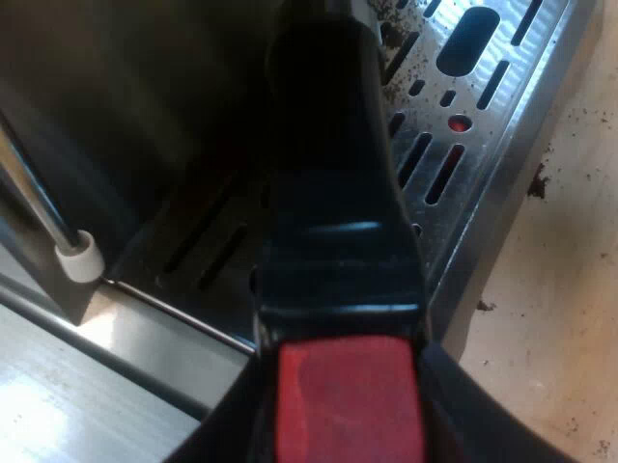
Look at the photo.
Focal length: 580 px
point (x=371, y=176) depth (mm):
108
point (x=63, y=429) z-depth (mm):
208
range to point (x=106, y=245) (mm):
220
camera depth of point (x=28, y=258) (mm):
195
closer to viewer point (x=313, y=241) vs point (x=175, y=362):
point (x=313, y=241)
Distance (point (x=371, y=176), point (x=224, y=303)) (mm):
128
